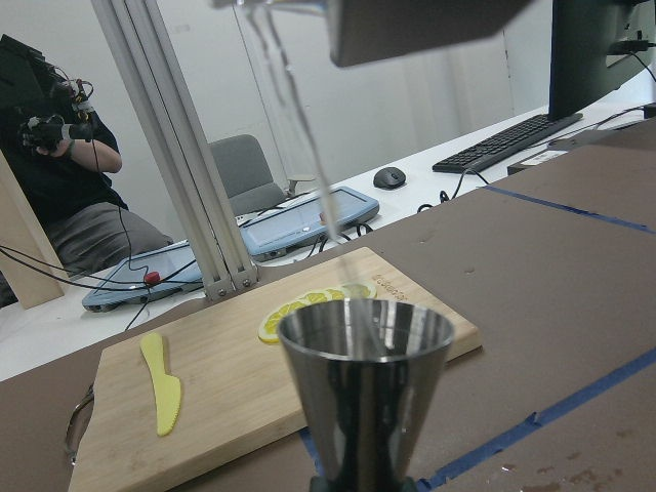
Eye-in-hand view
- Say how far the spot at (408, 172) is from the spot at (92, 390).
(A) 23.5 cm (B) 98.8 cm (C) 48.2 cm
- B
- how far between the spot at (170, 249) and the spot at (598, 145)
(A) 89.1 cm (B) 213.4 cm (C) 137.9 cm
- A
- How far does the spot at (167, 116) sit from the spot at (53, 470)?
(A) 35.3 cm (B) 122.5 cm (C) 19.0 cm (D) 65.8 cm
- A
- Okay, the spot at (526, 189) versus the spot at (92, 390): which one's closer to the camera?
(A) the spot at (92, 390) (B) the spot at (526, 189)
- A
- Which is the far one, the spot at (167, 116) or the spot at (53, 470)?
(A) the spot at (167, 116) (B) the spot at (53, 470)
- A
- Please tell me whether the spot at (598, 145) or the spot at (170, 249) is farther from the camera.
(A) the spot at (598, 145) (B) the spot at (170, 249)
- B
